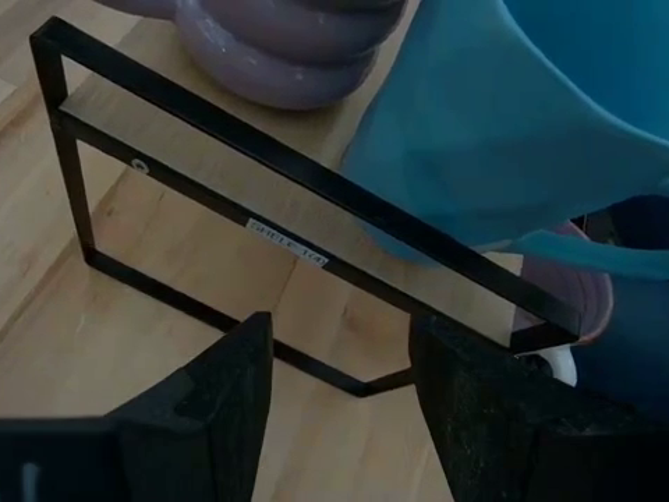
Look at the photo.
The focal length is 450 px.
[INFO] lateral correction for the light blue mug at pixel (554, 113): right
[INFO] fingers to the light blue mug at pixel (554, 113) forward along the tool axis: 0.3 inches
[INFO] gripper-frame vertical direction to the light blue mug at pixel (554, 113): up
